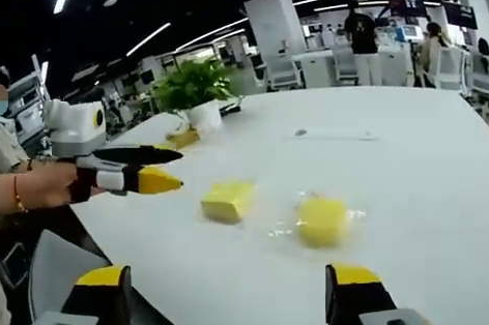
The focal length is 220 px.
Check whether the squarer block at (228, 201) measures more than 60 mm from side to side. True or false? True.
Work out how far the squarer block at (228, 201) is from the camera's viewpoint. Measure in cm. The camera is 40.2 cm from the squarer block at (228, 201).
